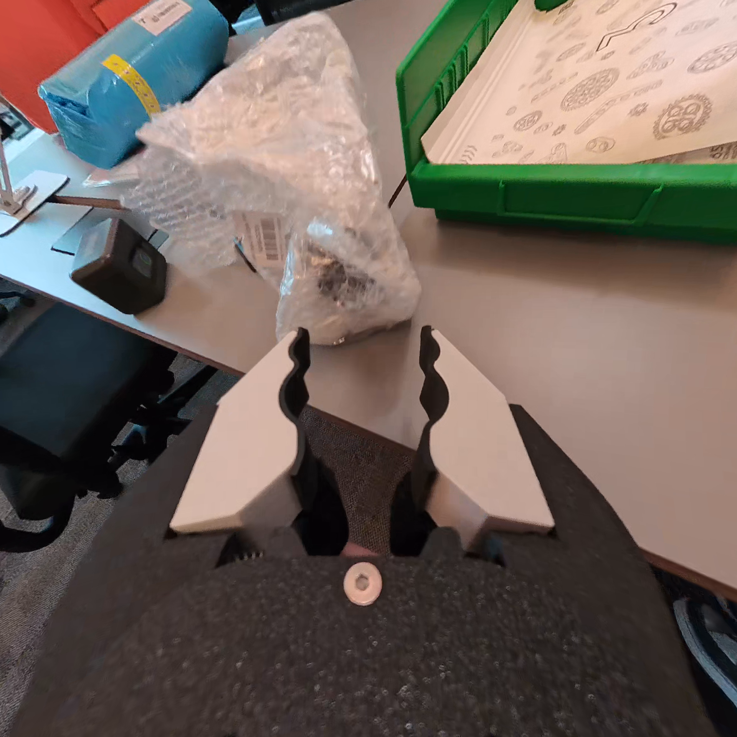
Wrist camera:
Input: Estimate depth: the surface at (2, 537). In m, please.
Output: 0.553 m
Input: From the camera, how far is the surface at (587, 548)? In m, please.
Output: 0.058 m
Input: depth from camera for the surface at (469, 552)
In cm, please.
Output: 6.8 cm
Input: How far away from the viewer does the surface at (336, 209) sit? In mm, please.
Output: 154 mm
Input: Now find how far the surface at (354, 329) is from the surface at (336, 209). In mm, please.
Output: 74 mm
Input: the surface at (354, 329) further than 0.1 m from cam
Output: Yep
